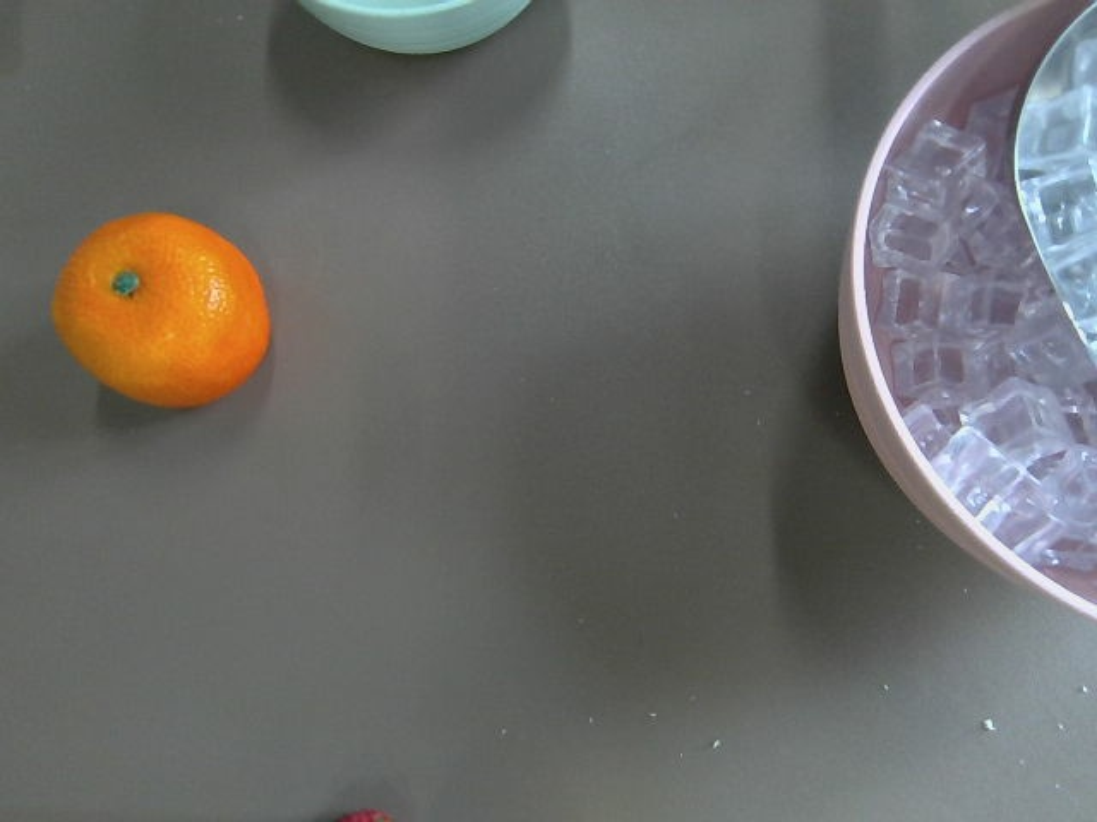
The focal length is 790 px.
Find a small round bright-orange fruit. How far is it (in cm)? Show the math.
Pixel: (163, 309)
Edges: (113, 389), (216, 233)
Span in pixels = sqrt((216 - 113)^2 + (389 - 233)^2) = 187 px
Real span: about 6.8 cm
Depth = focal length * real span / span in pixels = 790 * 6.8 / 187 = 28.7 cm
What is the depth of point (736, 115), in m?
0.34
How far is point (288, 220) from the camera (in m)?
0.34
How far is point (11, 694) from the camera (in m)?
0.31
